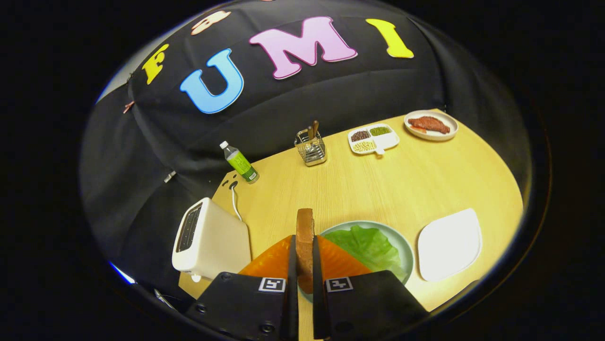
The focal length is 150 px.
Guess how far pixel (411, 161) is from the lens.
341 millimeters from the camera.

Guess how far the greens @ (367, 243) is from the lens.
226 millimeters from the camera.

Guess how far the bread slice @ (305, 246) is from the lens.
121 millimeters from the camera.

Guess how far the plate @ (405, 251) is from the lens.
191 millimeters from the camera.

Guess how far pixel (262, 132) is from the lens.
663 millimeters from the camera.

